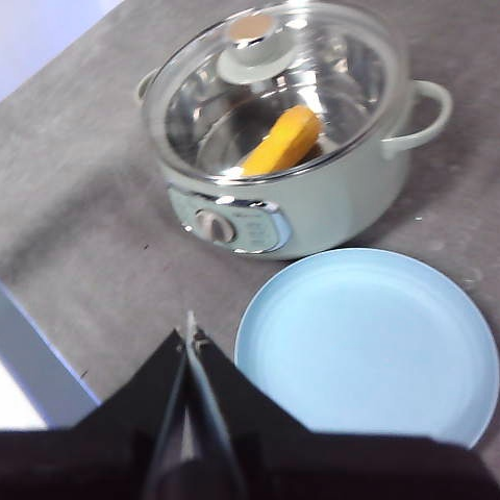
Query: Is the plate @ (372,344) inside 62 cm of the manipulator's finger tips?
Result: Yep.
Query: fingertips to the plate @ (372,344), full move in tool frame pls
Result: 15.8 cm right, 15.0 cm down, 23.1 cm forward.
